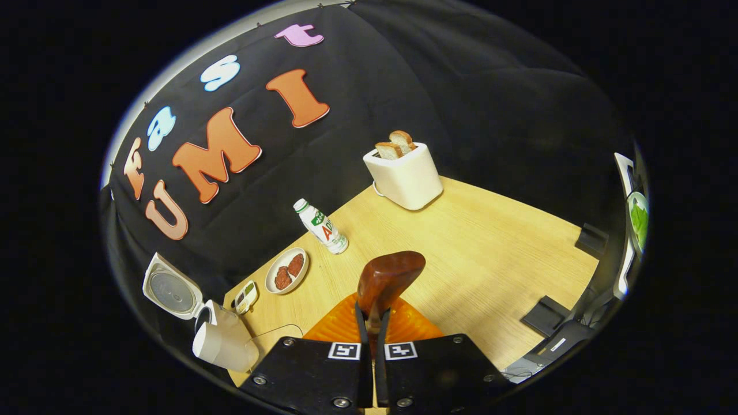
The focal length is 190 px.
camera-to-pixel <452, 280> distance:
27 centimetres.
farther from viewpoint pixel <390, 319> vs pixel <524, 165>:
Pixel <524, 165>.
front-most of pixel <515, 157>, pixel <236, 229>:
Pixel <515, 157>.
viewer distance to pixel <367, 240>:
48 centimetres.
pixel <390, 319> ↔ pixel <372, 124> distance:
78 centimetres.
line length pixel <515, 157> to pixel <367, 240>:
72 centimetres.
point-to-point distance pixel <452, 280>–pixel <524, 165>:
68 centimetres.
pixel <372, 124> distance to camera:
71 centimetres.
